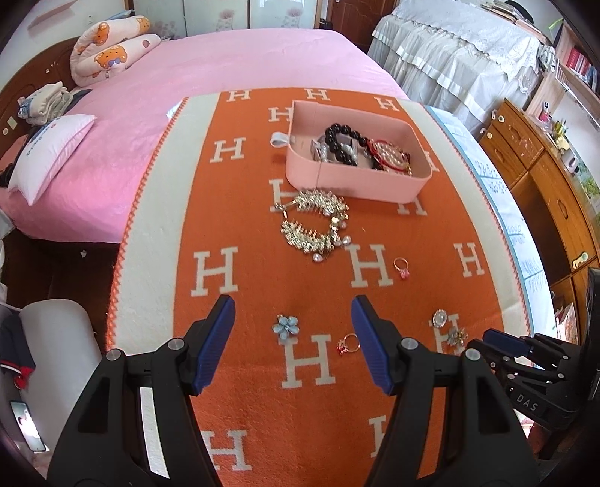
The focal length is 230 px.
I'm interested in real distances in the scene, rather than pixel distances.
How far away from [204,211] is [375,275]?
8.48 inches

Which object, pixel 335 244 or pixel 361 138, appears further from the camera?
pixel 361 138

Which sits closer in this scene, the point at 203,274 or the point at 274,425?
the point at 274,425

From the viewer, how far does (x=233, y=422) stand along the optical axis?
0.532ft

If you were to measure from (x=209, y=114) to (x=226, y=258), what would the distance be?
0.303 metres

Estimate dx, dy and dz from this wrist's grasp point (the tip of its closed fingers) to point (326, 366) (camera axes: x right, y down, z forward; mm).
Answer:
(31, 89, 68)

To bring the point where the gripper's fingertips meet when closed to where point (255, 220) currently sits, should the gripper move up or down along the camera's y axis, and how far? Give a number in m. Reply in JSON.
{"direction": "up", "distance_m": 0.055}

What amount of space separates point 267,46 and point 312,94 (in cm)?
107.9

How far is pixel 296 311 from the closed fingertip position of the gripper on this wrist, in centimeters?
10.1

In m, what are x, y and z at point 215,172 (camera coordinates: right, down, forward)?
(-0.110, -0.091, 0.303)

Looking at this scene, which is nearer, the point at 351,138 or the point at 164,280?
the point at 164,280

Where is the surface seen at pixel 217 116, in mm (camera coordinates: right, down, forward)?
(-144, -225, 375)

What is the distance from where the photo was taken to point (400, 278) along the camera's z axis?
249 mm

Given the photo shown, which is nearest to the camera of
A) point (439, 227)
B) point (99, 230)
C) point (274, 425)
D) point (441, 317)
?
point (274, 425)

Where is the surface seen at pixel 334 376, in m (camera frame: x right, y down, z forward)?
(0.038, 0.134, 0.194)

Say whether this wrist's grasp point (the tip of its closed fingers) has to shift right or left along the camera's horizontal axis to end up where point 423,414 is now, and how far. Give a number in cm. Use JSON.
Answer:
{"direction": "right", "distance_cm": 3.8}

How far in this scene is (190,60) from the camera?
933 mm

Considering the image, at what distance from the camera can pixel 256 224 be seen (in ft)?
0.875

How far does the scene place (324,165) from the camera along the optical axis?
249 mm

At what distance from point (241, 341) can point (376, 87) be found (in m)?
1.036

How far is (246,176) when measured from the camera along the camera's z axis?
0.991ft

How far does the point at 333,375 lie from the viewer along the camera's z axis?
19.4 cm

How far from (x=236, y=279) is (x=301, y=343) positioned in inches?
3.65

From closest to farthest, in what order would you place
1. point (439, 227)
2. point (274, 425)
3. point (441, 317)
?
point (274, 425)
point (441, 317)
point (439, 227)

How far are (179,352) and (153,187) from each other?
0.288m

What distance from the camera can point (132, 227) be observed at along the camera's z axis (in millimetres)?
251

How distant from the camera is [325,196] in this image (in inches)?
11.00
